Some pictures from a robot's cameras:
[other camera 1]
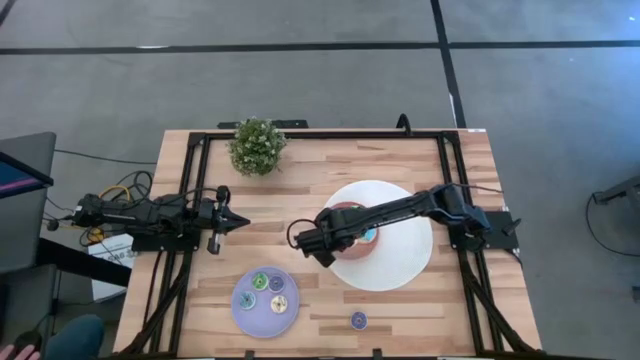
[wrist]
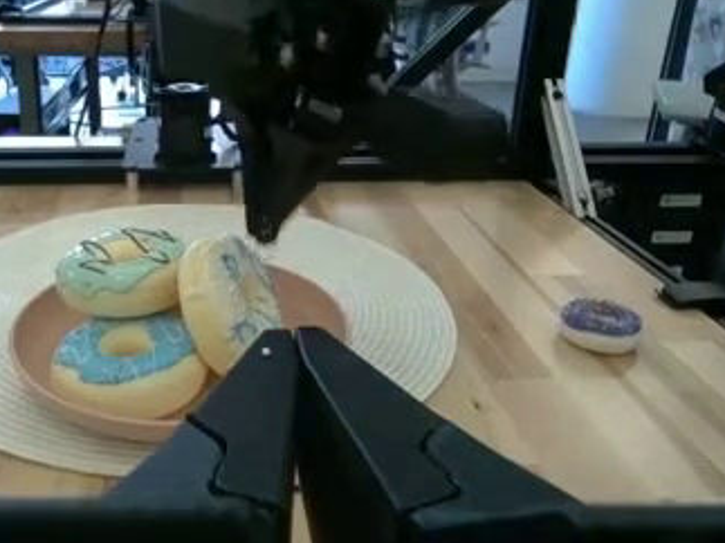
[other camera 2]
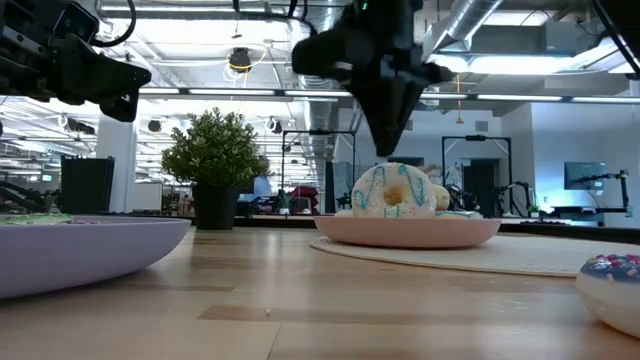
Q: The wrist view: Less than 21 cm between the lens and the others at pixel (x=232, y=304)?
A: nope
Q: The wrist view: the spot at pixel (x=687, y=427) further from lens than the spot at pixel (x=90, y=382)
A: yep
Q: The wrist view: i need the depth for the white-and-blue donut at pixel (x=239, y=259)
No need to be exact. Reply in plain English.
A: By my estimate, the white-and-blue donut at pixel (x=239, y=259) is 38 cm from the camera.
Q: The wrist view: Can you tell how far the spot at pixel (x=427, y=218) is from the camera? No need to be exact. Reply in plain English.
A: By my estimate, the spot at pixel (x=427, y=218) is 69 cm from the camera.
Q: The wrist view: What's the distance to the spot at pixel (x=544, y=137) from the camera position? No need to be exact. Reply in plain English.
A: By my estimate, the spot at pixel (x=544, y=137) is 80 cm from the camera.
